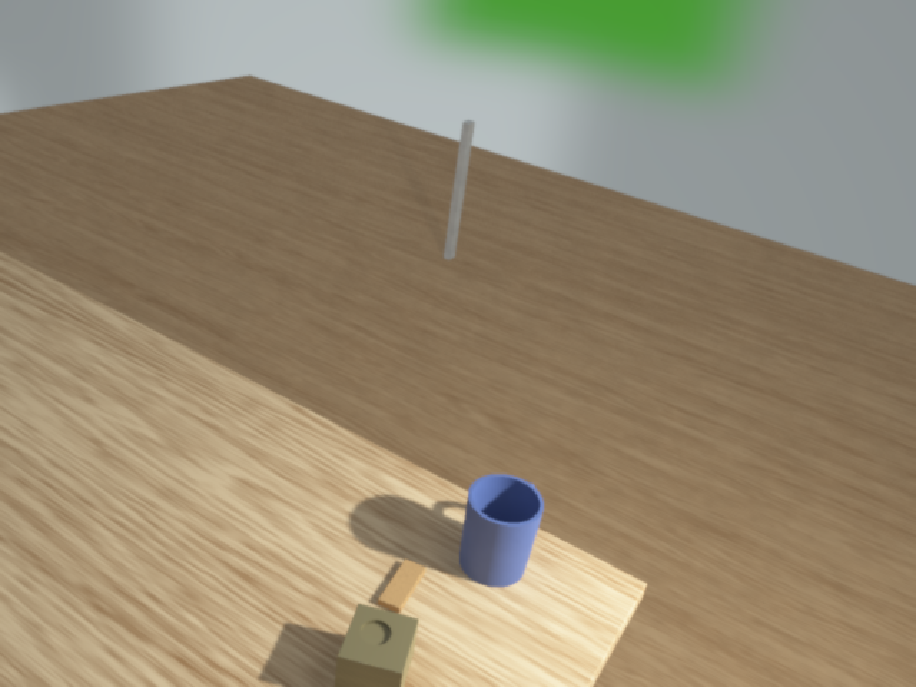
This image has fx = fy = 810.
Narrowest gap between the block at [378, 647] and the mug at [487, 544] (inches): 5.2
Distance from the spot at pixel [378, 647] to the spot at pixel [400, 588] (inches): 5.3
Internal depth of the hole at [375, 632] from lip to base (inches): 0.2
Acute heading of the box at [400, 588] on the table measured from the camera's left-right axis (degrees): 68
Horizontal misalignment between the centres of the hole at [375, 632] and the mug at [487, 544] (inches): 8.8
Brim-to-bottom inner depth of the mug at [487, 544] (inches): 4.1
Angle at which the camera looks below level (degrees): 30
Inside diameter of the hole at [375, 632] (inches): 1.3
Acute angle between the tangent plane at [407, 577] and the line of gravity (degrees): 89
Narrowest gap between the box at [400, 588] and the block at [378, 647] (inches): 1.9
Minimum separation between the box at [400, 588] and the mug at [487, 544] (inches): 1.9
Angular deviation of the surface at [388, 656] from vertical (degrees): 90
